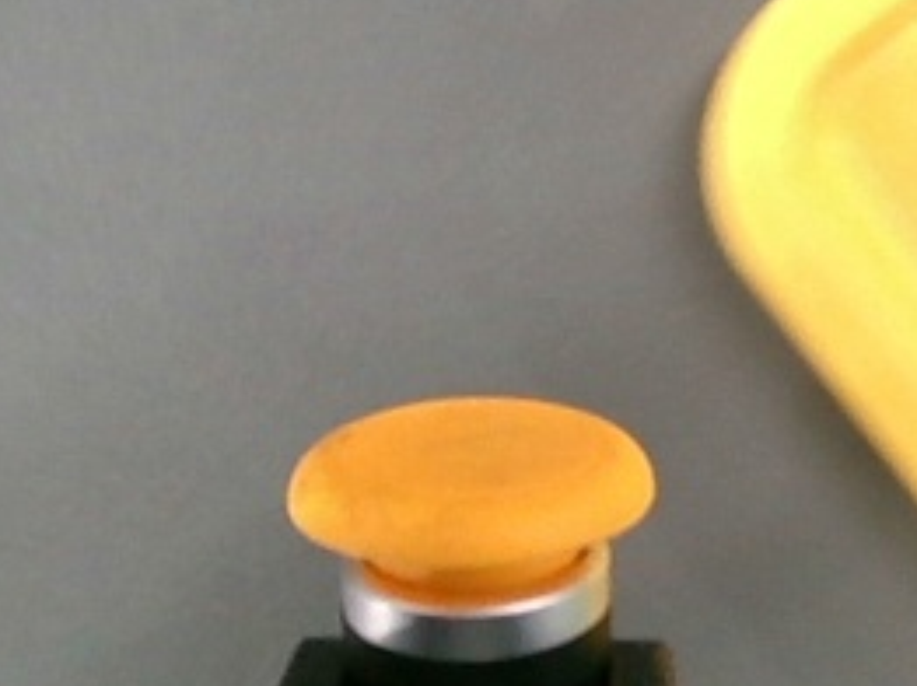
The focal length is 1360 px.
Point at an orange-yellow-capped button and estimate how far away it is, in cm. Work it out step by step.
Pixel: (467, 498)
Edge pixels: (288, 500), (652, 500)
Size in the image = 652 - 288 = 364 px
Real size: about 4.0 cm
Distance = focal length * real size / size in the image = 1360 * 4.0 / 364 = 14.9 cm
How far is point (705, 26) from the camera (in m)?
0.256
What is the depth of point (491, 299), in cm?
27.3
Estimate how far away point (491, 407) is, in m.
0.170
